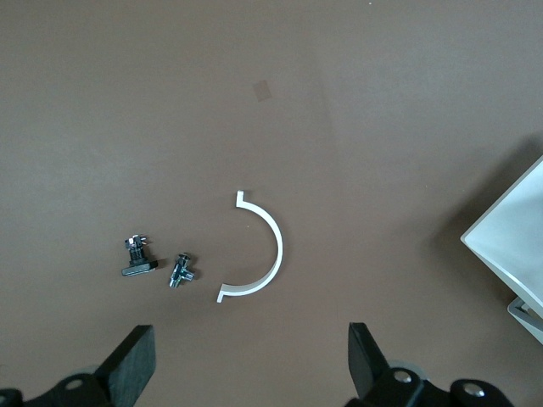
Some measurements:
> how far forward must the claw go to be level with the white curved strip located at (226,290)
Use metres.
about 0.394 m
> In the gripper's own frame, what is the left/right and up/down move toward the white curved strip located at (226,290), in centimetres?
7.2 cm left and 11.6 cm down
